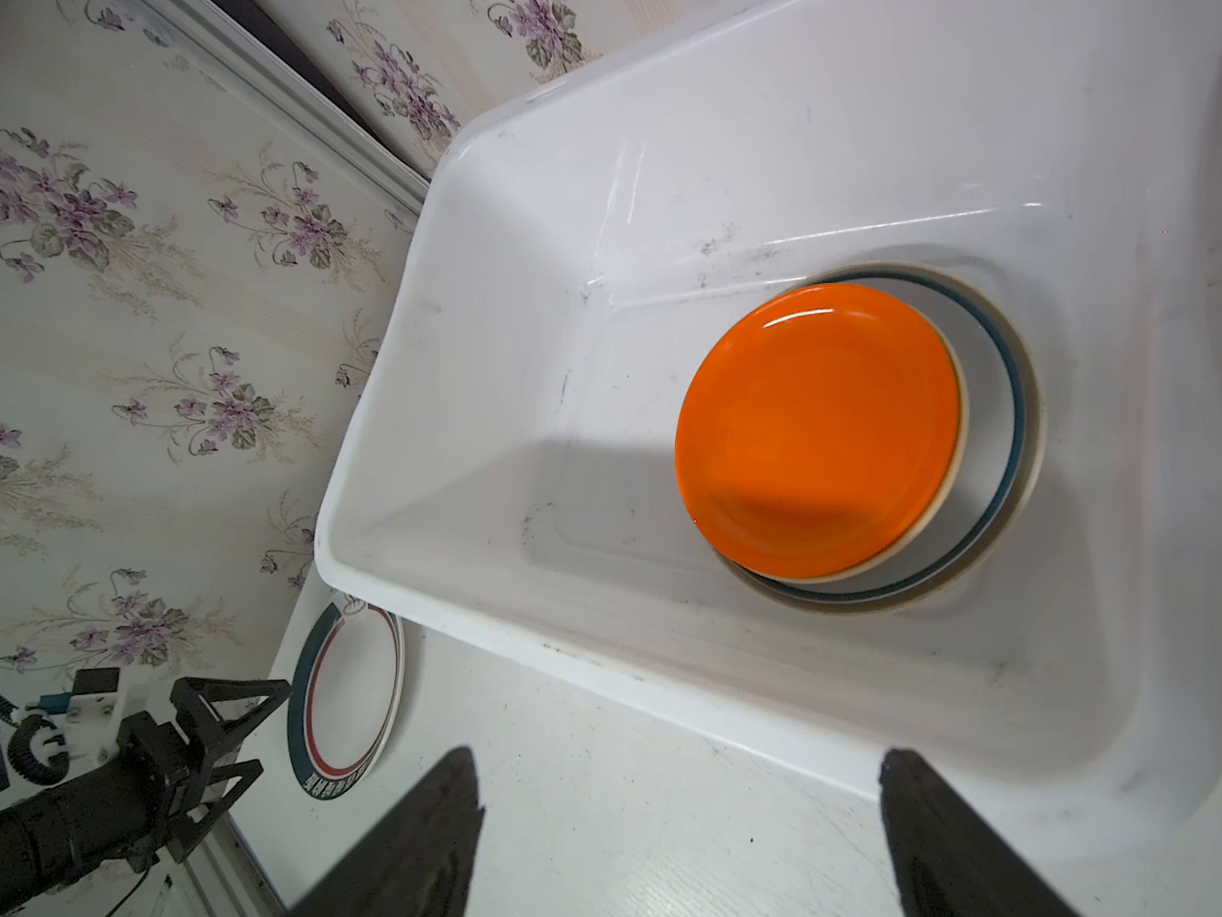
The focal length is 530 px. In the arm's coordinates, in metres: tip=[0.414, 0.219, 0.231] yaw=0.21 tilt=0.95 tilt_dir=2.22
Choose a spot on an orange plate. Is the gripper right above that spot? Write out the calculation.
Orange plate: pixel (818, 436)
Spot straight below the gripper: (808, 743)
Gap right in the picture: about -0.012 m
Gap up in the picture: about 0.132 m
Picture right, in the arm's axes = (cos(yaw), sin(yaw)) = (cos(0.21), sin(0.21)) = (0.978, 0.208)
Picture up, in the arm's axes = (-sin(yaw), cos(yaw)) = (-0.208, 0.978)
Move = gap right * picture right + gap up * picture up = -0.012 * (0.978, 0.208) + 0.132 * (-0.208, 0.978) = (-0.039, 0.127) m
New position = tip + move = (0.414, 0.219) + (-0.039, 0.127) = (0.375, 0.346) m
Length of the move = sqrt((-0.039)^2 + 0.127^2) = 0.133 m
Lined up (within 0.02 m)? 0.133 >= 0.02, so no
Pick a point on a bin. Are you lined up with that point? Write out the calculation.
Bin: pixel (528, 462)
Spot straight below the gripper: (808, 743)
Gap right in the picture: about -0.269 m
Gap up in the picture: about 0.183 m
Picture right, in the arm's axes = (cos(yaw), sin(yaw)) = (cos(0.21), sin(0.21)) = (0.978, 0.208)
Picture up, in the arm's axes = (-sin(yaw), cos(yaw)) = (-0.208, 0.978)
Move = gap right * picture right + gap up * picture up = -0.269 * (0.978, 0.208) + 0.183 * (-0.208, 0.978) = (-0.301, 0.123) m
New position = tip + move = (0.414, 0.219) + (-0.301, 0.123) = (0.113, 0.342) m
Length of the move = sqrt((-0.301)^2 + 0.123^2) = 0.325 m
Lined up (within 0.02 m)? 0.325 >= 0.02, so no
